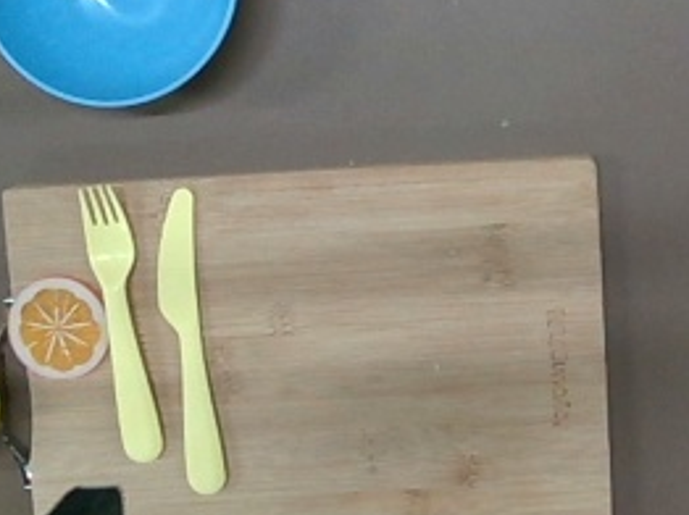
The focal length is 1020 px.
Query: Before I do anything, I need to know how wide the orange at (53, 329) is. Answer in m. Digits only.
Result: 0.053
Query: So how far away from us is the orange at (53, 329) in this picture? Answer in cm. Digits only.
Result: 56.1
